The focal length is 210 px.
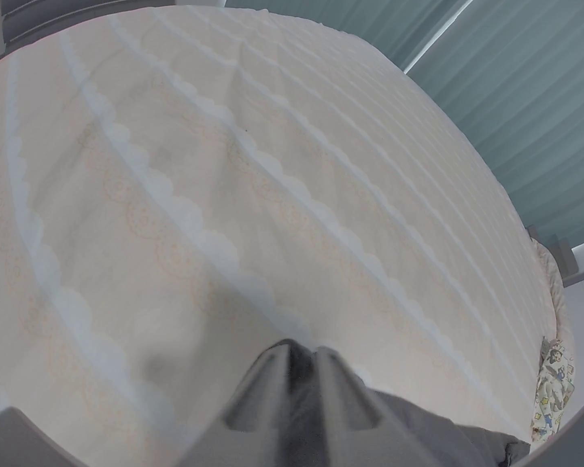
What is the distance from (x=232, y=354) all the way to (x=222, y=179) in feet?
0.346

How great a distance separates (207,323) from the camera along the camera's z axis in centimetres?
9.6

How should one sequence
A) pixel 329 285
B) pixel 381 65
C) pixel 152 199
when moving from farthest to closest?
pixel 381 65
pixel 329 285
pixel 152 199

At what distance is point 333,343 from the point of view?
118 millimetres

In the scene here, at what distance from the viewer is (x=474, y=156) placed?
66.0 centimetres

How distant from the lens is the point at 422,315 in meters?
0.160

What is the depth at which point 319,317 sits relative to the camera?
122 millimetres

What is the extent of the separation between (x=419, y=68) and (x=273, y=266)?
4.950ft

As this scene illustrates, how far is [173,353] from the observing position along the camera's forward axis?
0.274 ft

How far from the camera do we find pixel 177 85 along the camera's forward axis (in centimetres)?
15.9

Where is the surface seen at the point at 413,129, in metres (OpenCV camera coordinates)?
(0.250, -0.220, 0.373)

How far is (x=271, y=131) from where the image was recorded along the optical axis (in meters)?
0.177

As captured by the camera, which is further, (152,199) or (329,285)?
(329,285)

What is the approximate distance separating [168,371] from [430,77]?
62.21 inches

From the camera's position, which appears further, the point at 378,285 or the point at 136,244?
the point at 378,285

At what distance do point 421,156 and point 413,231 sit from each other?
0.641 feet

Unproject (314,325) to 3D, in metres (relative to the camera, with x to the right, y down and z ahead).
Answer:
(0.013, 0.055, 0.118)

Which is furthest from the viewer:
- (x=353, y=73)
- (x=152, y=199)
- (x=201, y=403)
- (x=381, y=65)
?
(x=381, y=65)

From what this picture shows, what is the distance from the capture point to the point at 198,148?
0.137m

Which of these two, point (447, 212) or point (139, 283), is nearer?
point (139, 283)

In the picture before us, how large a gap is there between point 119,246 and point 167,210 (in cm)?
3.3

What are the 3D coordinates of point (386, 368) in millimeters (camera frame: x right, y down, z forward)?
(67, 96, 124)

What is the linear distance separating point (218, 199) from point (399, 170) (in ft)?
0.758
